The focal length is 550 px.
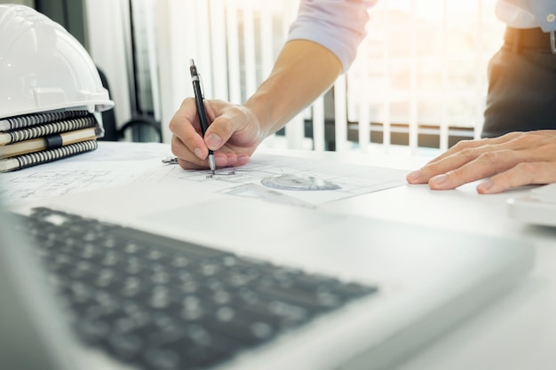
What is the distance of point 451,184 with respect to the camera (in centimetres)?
67

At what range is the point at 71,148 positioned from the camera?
39.9 inches

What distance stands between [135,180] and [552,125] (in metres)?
0.84

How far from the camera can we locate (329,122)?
217 cm

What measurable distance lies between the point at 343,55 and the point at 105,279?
0.97 metres

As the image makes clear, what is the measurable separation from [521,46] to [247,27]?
4.40ft

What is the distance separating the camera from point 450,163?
70 cm

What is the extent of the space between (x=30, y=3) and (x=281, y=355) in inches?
127

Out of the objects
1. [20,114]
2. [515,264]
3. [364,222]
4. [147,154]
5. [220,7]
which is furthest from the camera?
[220,7]

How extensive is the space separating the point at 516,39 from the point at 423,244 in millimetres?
923

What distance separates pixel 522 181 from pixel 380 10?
138 cm

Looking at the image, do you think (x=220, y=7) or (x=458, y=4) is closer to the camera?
(x=458, y=4)

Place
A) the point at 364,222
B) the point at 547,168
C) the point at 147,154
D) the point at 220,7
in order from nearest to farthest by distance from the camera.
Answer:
the point at 364,222, the point at 547,168, the point at 147,154, the point at 220,7

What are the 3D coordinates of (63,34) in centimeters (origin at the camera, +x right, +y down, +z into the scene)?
(-40, -28, 101)

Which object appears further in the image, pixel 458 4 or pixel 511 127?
pixel 458 4

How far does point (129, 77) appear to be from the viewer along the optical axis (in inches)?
113

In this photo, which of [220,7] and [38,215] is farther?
[220,7]

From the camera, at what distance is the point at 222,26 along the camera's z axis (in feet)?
7.77

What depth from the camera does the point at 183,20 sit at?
247cm

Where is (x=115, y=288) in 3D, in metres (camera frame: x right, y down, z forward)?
(-0.08, 0.05, 0.28)

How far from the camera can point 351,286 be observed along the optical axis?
0.91 ft

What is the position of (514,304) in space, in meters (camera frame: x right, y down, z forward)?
(0.14, 0.07, 0.32)

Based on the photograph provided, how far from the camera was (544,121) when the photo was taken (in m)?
1.11
